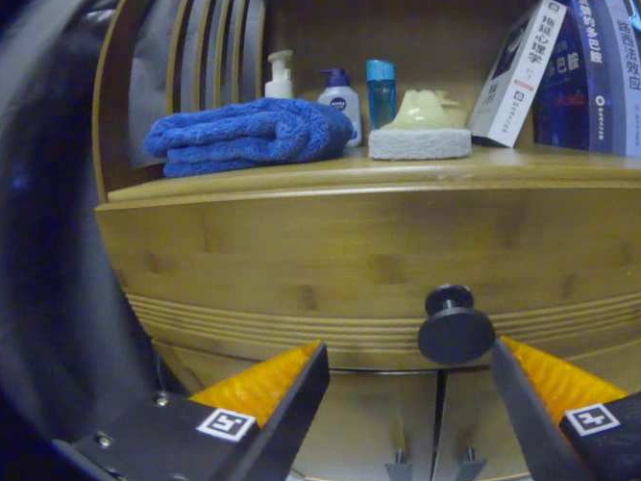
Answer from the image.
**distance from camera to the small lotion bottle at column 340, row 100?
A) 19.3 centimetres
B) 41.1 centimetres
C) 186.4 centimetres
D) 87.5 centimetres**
B) 41.1 centimetres

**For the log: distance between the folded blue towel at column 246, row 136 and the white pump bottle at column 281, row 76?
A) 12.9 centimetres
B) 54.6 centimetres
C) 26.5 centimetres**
C) 26.5 centimetres

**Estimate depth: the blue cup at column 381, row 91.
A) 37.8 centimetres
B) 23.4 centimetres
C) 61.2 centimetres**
A) 37.8 centimetres

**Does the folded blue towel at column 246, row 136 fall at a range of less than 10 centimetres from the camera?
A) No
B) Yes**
A) No

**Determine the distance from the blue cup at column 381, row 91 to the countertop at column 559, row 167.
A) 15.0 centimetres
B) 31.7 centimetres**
B) 31.7 centimetres

